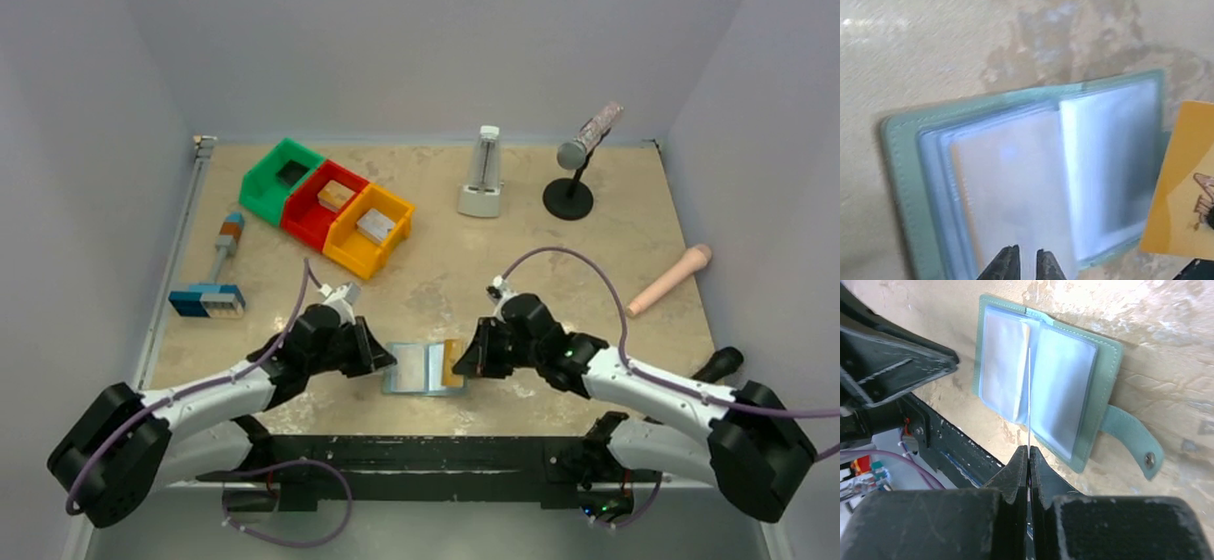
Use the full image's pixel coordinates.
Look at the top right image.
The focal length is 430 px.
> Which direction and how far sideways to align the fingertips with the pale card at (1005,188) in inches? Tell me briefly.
Close to 0.4in left.
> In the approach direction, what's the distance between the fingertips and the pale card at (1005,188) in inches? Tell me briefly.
About 1.6in.
